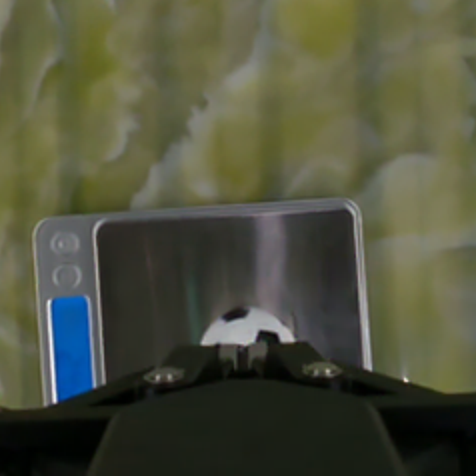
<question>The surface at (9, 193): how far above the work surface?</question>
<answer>It's 0.0 centimeters up.</answer>
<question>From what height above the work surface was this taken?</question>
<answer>The camera is at 36.7 centimeters.</answer>
